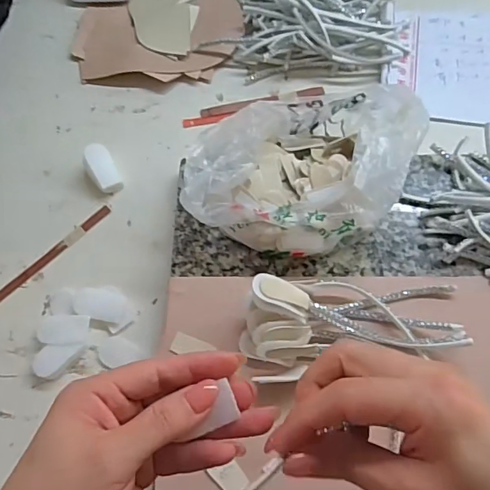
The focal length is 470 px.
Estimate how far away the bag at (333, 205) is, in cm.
38.3
